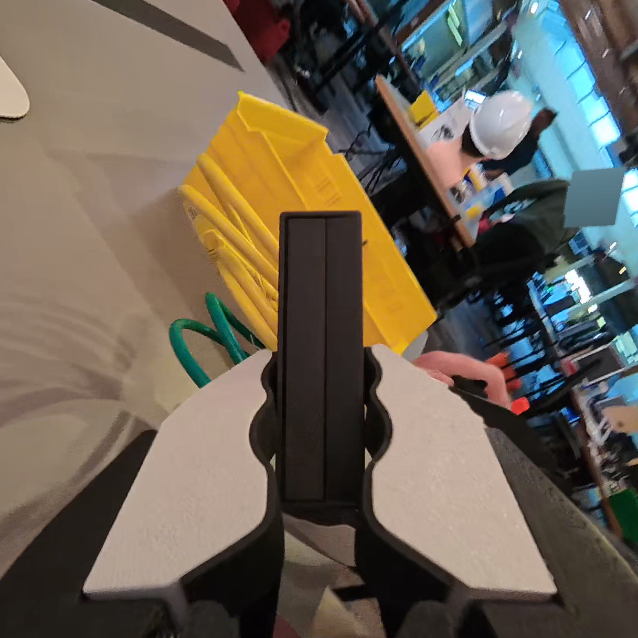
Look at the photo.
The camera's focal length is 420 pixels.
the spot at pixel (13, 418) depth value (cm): 21
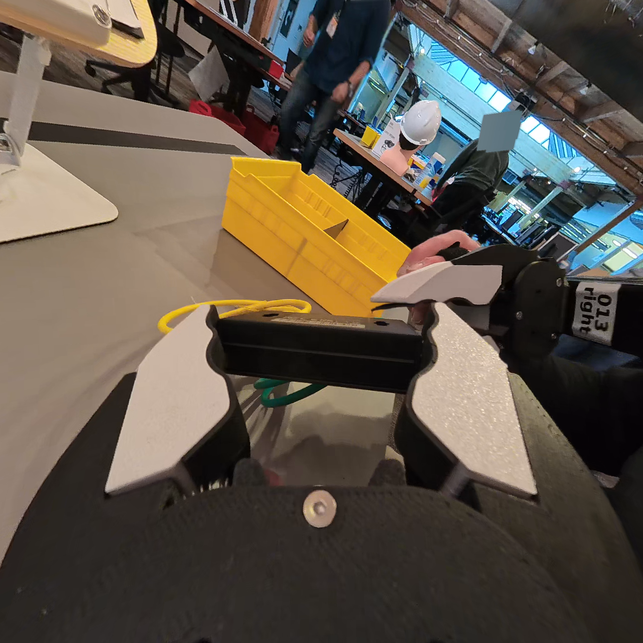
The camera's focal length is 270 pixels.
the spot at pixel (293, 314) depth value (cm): 13
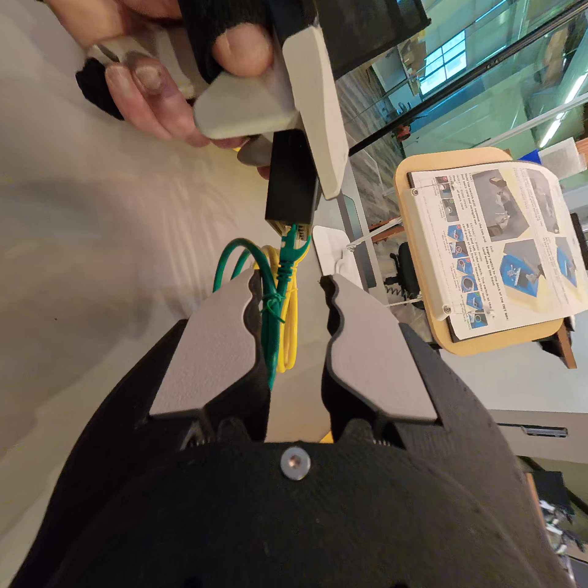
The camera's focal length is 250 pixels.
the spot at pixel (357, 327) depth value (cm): 9
